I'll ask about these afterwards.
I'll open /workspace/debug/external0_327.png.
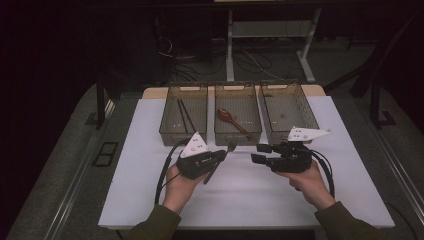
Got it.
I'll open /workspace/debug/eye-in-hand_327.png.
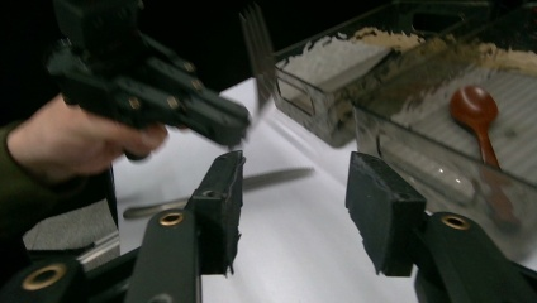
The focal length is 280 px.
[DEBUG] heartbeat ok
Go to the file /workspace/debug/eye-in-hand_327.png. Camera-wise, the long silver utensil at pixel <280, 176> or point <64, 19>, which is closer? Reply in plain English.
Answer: Going with point <64, 19>.
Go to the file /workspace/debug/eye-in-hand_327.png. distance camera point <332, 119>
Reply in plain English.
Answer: Close to 29.6 cm.
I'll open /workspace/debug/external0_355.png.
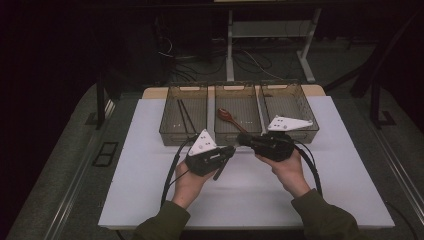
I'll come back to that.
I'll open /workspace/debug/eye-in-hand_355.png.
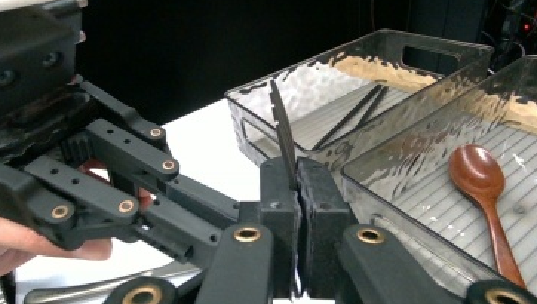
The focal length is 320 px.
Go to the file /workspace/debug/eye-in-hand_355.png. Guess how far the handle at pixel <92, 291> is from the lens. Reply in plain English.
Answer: 26.5 cm, roughly.
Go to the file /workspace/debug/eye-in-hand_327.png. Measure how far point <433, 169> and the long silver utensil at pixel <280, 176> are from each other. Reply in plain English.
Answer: approx 15.1 cm
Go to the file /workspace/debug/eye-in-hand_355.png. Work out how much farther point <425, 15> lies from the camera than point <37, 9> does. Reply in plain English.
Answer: Close to 113.5 cm.
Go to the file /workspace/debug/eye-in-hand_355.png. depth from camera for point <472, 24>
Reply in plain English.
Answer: Roughly 117.7 cm.
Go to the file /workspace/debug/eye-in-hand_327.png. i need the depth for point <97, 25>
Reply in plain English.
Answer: 17.1 cm.
